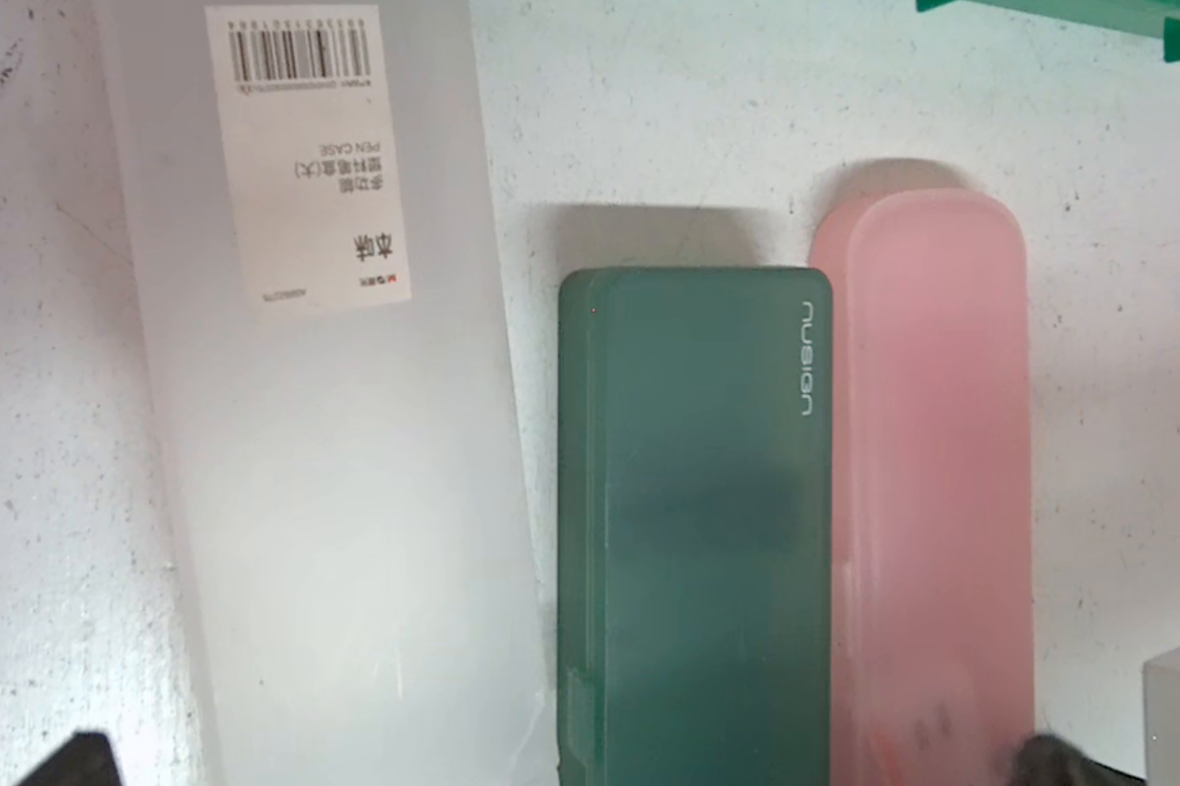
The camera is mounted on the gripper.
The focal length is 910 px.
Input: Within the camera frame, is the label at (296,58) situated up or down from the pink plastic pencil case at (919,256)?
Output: Up
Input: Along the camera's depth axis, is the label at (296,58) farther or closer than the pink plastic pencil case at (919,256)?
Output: Closer
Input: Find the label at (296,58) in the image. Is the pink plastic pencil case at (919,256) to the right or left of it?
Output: Right
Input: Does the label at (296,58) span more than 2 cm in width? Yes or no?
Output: Yes
